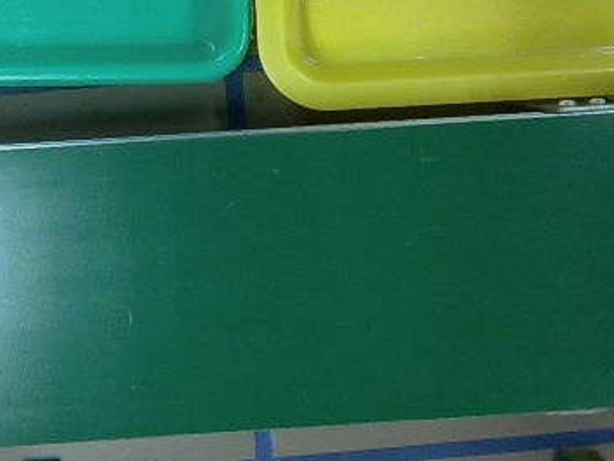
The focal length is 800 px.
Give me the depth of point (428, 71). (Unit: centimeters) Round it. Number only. 43
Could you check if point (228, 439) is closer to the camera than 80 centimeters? Yes.
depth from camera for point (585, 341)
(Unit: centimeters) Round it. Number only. 41
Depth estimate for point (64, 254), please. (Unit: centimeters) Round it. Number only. 38
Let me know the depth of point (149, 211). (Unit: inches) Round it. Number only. 15
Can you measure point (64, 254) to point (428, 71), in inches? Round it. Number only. 8
